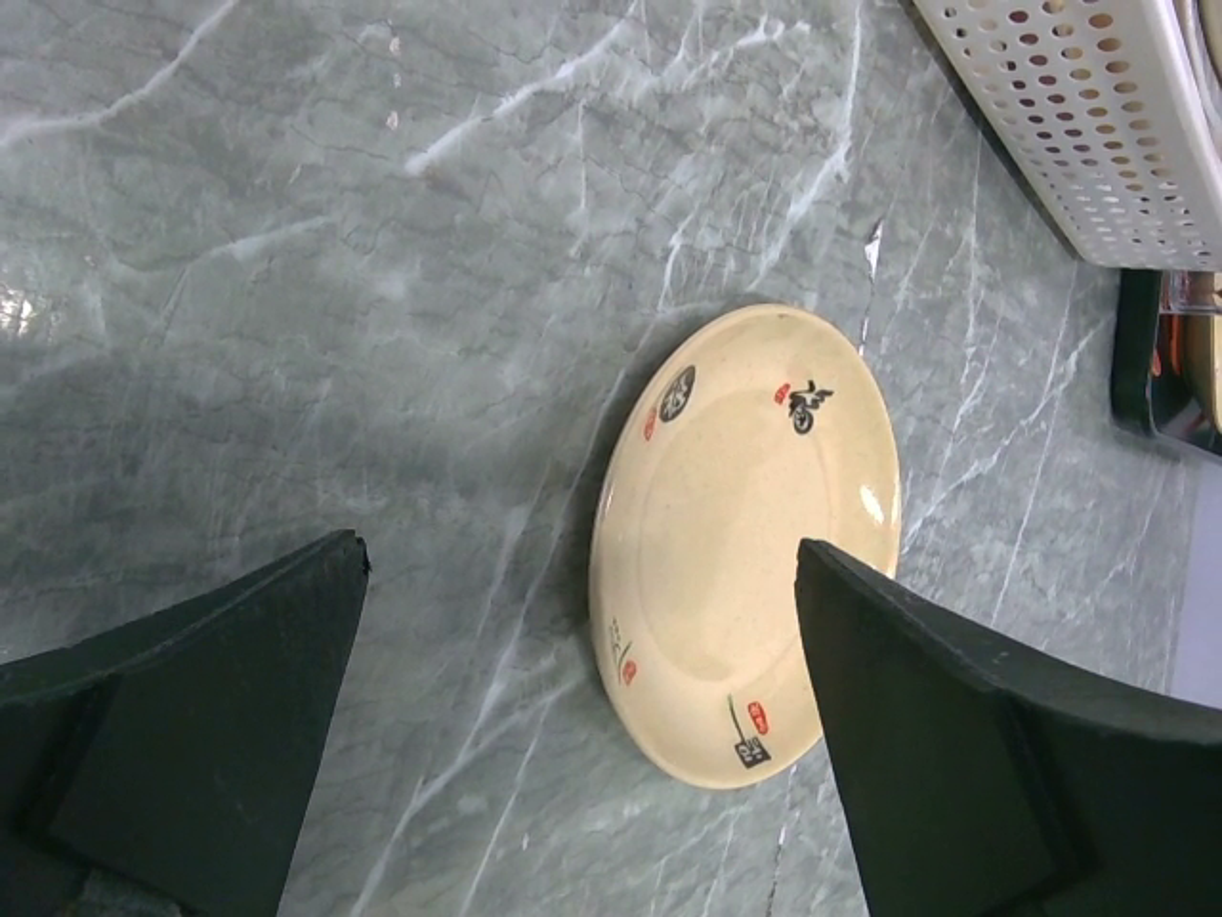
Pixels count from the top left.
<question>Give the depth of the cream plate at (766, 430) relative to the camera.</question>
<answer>0.252 m, roughly.</answer>
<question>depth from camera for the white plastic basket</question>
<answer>About 0.291 m.</answer>
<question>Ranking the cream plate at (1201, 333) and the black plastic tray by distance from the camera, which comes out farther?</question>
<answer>The cream plate.</answer>
